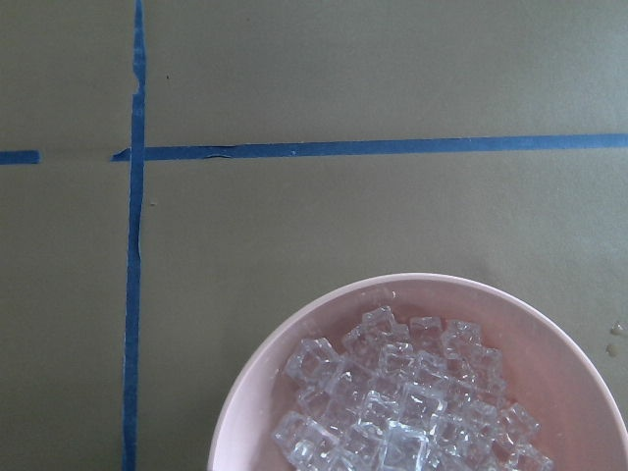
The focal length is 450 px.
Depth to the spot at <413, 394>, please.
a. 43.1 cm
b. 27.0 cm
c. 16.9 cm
b. 27.0 cm
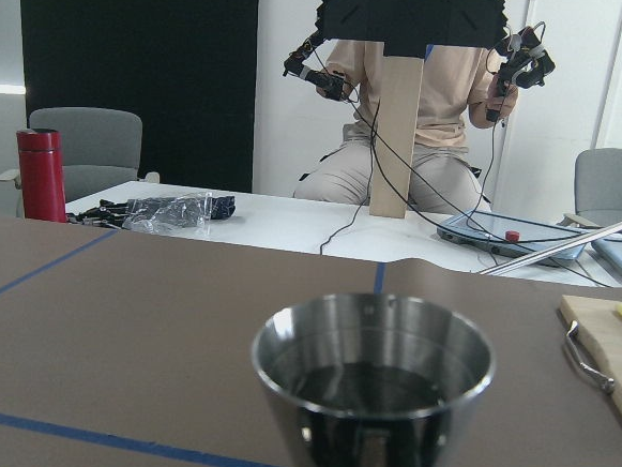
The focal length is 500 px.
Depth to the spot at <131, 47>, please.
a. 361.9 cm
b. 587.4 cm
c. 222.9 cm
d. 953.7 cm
c. 222.9 cm
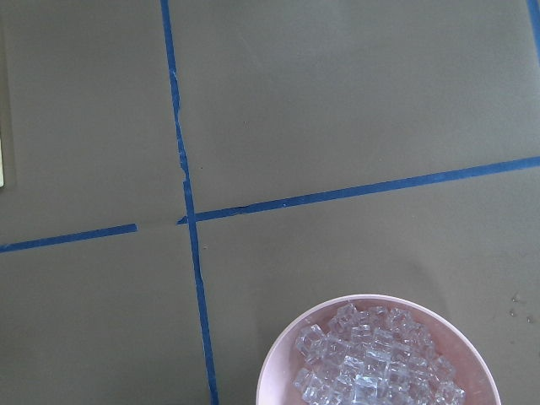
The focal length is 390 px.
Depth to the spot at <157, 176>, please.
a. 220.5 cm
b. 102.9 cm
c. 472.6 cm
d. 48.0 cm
d. 48.0 cm
